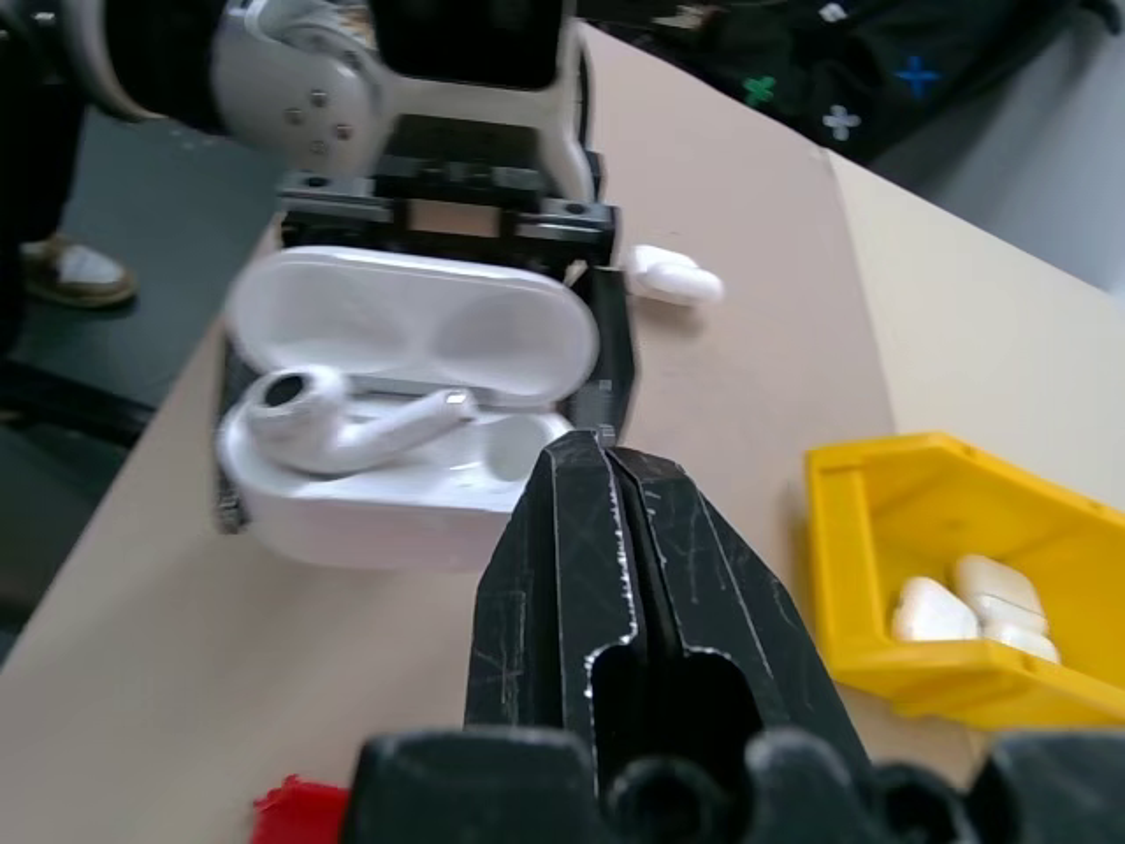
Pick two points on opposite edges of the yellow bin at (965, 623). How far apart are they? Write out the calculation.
Actual span ~ 12.6 cm
Endpoints: (965, 445), (965, 721)
Apparent span = 721 - 445 = 276 px
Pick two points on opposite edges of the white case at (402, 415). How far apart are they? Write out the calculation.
Actual span ~ 5.1 cm
Endpoints: (388, 569), (418, 257)
Apparent span = sqrt((418 - 388)**2 + (569 - 257)**2) = 313 px
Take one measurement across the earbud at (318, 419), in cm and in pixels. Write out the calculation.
Actual span ~ 2.6 cm
Endpoints: (247, 408), (433, 439)
Apparent span = sqrt((433 - 247)**2 + (439 - 408)**2) = 189 px
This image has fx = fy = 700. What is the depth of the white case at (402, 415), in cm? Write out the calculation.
Distance from the camera = focal length * actual span / apparent span = 700 * 5.1 / 313 = 11.4 cm
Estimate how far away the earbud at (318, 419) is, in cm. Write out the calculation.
Distance from the camera = focal length * actual span / apparent span = 700 * 2.6 / 189 = 9.6 cm
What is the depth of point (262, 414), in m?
0.097
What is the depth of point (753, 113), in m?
0.655
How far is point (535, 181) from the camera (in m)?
0.154
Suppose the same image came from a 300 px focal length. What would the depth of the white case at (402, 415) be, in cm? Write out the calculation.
Distance from the camera = focal length * actual span / apparent span = 300 * 5.1 / 313 = 4.9 cm
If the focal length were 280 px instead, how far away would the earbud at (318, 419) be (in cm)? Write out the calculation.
Distance from the camera = focal length * actual span / apparent span = 280 * 2.6 / 189 = 3.9 cm
